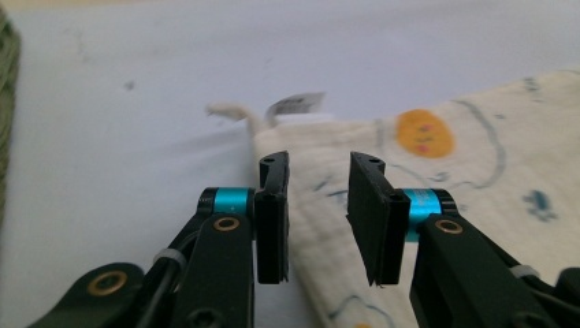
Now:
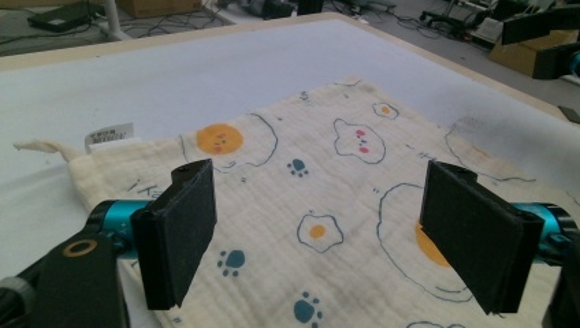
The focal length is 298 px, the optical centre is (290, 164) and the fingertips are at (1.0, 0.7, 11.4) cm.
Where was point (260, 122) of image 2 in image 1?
[473, 116]
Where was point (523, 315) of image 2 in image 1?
out of view
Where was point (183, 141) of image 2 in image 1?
[381, 129]
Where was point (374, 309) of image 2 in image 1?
out of view
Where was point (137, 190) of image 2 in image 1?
[326, 192]
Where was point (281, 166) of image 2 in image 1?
[513, 196]
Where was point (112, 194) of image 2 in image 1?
[297, 191]
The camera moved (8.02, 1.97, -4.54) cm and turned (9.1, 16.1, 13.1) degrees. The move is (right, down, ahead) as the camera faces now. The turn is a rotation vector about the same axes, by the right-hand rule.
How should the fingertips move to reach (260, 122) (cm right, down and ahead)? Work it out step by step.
In image 1: (473, 116)
Lens distortion: small
Without the rotation = (473, 116) rotated by (-9.1, -16.1, -13.1) degrees = (362, 140)
Parallax in x = 362 − 260 = 102 px
Pixels from centre = 362 − 290 = 72 px
Depth = (focal length × move right − pixels from centre × move ahead) ÷ parallax = (298 × 8.02 − 72 × (-4.54)) ÷ 102 = (2389.96 − (-326.88)) ÷ 102 = 2716.84 ÷ 102 = 26.6 cm
Right of the camera = (x − centre x) × depth ÷ focal length = (260 − 290) × 26.6 ÷ 298 = -2.7 cm
Down from the camera = (y − centre y) × depth ÷ focal length = (122 − 164) × 26.6 ÷ 298 = -3.7 cm
Offset = (right, down, depth) − fingertips = (-2.7, -3.7, 26.6) − (1.0, 0.7, 11.4) = (-3.7, -4.4, 15.2) cm
If I closed now, would that point be between the fingertips? no
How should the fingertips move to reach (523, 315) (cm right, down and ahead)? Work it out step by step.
In image 1: out of view, so can't triangulate
Depth by eye ≈ 16.6 cm
Right of the camera = (x − centre x) × depth ÷ focal length = (523 − 290) × 16.6 ÷ 298 = 13.0 cm
Down from the camera = (y − centre y) × depth ÷ focal length = (315 − 164) × 16.6 ÷ 298 = 8.4 cm
Offset = (right, down, depth) − fingertips = (13.0, 8.4, 16.6) − (1.0, 0.7, 11.4) = (12.0, 7.7, 5.2) cm
If I closed now, would that point be between the fingertips? no
